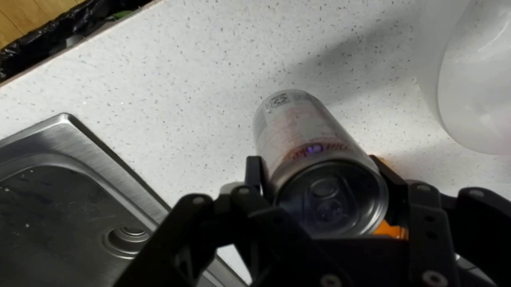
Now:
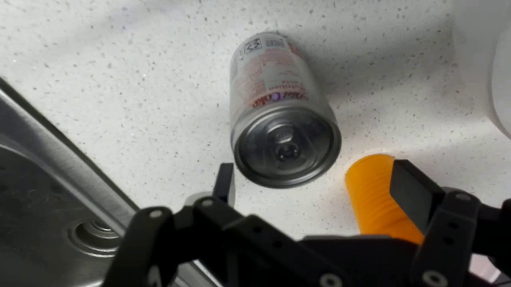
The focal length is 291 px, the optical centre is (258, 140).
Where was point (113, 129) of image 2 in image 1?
[156, 149]
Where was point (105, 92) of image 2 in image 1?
[151, 121]
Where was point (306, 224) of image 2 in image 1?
hidden
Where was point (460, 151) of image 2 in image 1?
[437, 150]
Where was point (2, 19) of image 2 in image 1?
[78, 74]
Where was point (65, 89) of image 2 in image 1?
[121, 121]
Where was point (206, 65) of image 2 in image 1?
[229, 96]
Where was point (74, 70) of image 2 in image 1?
[129, 106]
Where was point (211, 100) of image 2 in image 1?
[234, 122]
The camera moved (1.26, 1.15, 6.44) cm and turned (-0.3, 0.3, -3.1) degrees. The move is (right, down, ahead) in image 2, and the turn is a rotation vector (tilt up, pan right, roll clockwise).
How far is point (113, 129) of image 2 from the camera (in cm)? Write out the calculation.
Match in image 1: (156, 149)
Lens distortion: small
With the camera's turn undone = (156, 149) rotated by (0.3, -0.3, 3.1) degrees = (154, 142)
Shift in x = 154 − 113 = 41 px
Pixels from centre = 154 − 258 = -104 px
Depth = (focal length × move right − pixels from centre × move ahead) / shift = (291 × 1.26 − (-104) × 6.44) / 41 = (366.66 − (-669.76)) / 41 = 1036.42 / 41 = 25.3 cm
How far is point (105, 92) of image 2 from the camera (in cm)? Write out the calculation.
Match in image 1: (151, 121)
Lens distortion: small
With the camera's turn undone = (151, 121) rotated by (0.3, -0.3, 3.1) degrees = (150, 114)
Shift in x = 150 − 105 = 45 px
Pixels from centre = 150 − 258 = -108 px
Depth = (focal length × move right − pixels from centre × move ahead) / shift = (291 × 1.26 − (-108) × 6.44) / 45 = (366.66 − (-695.52)) / 45 = 1062.18 / 45 = 23.6 cm
